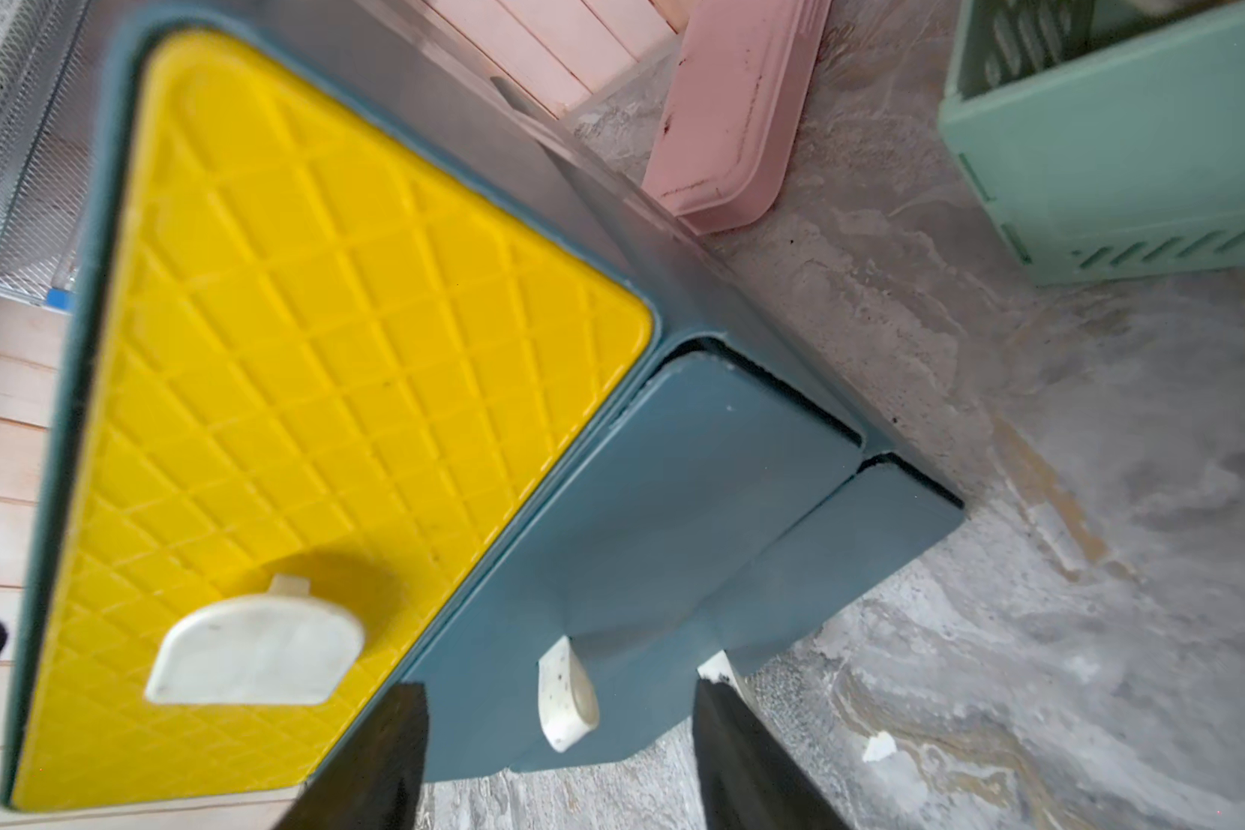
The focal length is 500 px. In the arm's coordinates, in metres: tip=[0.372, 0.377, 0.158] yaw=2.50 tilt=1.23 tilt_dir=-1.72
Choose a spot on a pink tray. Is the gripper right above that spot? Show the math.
Pink tray: at (736, 109)
Going straight down, the gripper lands at: (894, 719)
Gap right in the image ≈ 0.014 m, ignoring height (the point only appears left of the landing spot because of the viewpoint)
Gap up in the image ≈ 0.267 m
Image right, in the arm's axes = (cos(yaw), sin(yaw)) = (cos(2.50), sin(2.50)) = (-0.801, 0.598)
Image up, in the arm's axes = (-sin(yaw), cos(yaw)) = (-0.598, -0.801)
Move = gap right × image right + gap up × image up = 0.014 × (-0.801, 0.598) + 0.267 × (-0.598, -0.801) = (-0.171, -0.205) m
New position = tip + move = (0.372, 0.377) + (-0.171, -0.205) = (0.201, 0.172) m
Length of the move = √((-0.171)² + (-0.205)²) = 0.267 m
Lined up (within 0.02 m)? 0.267 ≥ 0.02, so no
